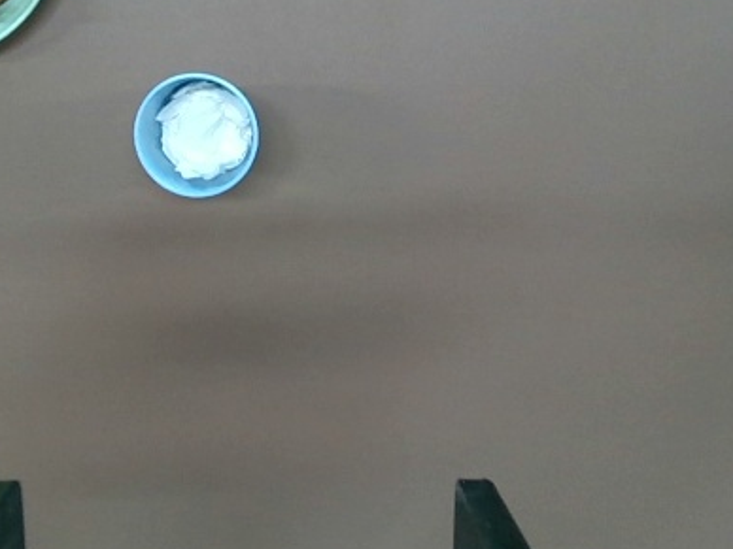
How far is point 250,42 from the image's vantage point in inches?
21.07

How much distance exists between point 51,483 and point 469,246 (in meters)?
0.408

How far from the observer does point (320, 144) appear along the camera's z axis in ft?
1.845

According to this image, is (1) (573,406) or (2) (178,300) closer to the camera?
(2) (178,300)

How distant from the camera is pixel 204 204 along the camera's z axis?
566mm

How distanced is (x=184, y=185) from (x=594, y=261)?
0.336m

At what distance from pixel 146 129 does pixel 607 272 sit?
1.254ft

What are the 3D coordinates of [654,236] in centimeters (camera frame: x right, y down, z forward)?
(22.9, -3.2, 61.3)

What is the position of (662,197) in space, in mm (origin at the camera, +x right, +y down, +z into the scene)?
(233, -63, 604)

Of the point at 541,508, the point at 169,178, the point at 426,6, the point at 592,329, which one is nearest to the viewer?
the point at 169,178

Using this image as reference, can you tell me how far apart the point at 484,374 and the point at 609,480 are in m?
0.151

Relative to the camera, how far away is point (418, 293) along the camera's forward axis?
1.984 feet

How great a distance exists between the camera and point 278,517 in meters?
0.649

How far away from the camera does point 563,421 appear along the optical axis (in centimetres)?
65.1

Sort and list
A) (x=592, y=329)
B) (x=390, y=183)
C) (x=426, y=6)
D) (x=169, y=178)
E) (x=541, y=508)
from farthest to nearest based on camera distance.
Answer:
(x=541, y=508)
(x=592, y=329)
(x=390, y=183)
(x=426, y=6)
(x=169, y=178)

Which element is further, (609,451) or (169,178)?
(609,451)

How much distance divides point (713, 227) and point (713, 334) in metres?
0.092

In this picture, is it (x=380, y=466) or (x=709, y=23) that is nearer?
(x=709, y=23)

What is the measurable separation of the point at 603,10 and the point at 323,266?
0.289m

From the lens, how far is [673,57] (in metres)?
0.574

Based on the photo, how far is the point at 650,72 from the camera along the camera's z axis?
22.66 inches

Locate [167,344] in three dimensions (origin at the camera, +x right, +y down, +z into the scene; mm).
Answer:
(-164, 57, 594)

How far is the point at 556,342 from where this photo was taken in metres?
0.630
